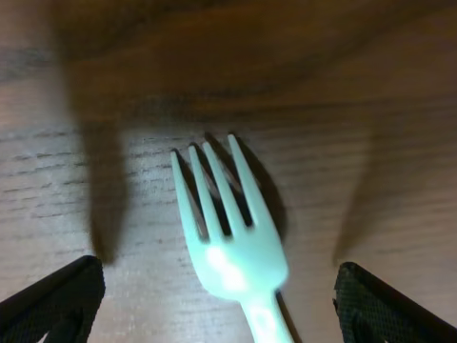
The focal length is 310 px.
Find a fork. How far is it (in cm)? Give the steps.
Pixel: (240, 263)
Opposite edges: (191, 260), (276, 233)
Span in pixels = √((276 − 191)² + (260 − 233)²) = 89 px
True span ≈ 2.5 cm
Distance from the camera = focal length × true span ÷ span in pixels = 310 × 2.5 ÷ 89 = 8.7 cm
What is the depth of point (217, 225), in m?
0.084
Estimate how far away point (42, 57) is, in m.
0.066
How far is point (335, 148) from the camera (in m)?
0.080
